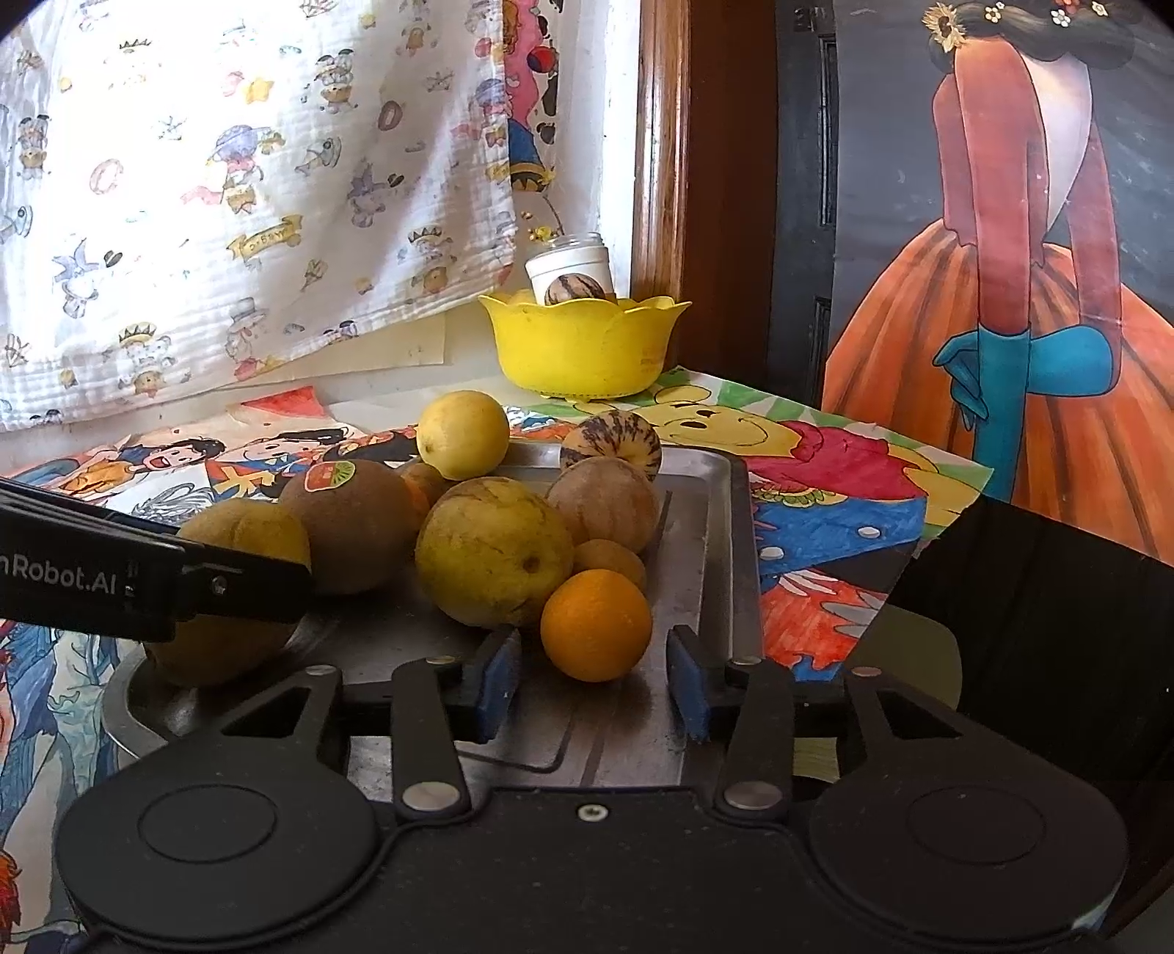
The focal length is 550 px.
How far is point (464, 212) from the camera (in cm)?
51.4
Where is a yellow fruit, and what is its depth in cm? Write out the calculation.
Position in the image: (462, 432)
Edge pixels: (417, 446), (508, 423)
Apparent span = sqrt((508 - 417)^2 + (446 - 423)^2) = 94 px
True span ≈ 5.6 cm
Depth = focal length * true span / apparent span = 550 * 5.6 / 94 = 32.8 cm
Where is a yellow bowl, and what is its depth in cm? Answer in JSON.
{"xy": [593, 349], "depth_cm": 48.2}
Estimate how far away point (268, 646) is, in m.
0.150
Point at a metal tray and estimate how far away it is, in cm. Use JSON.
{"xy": [572, 733], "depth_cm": 14.6}
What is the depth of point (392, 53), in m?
0.376
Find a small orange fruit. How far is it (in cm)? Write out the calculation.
Position in the image: (596, 621)
Edge pixels: (552, 662), (640, 592)
Apparent span = sqrt((640 - 552)^2 + (662 - 592)^2) = 112 px
True span ≈ 3.0 cm
Depth = focal length * true span / apparent span = 550 * 3.0 / 112 = 14.7 cm
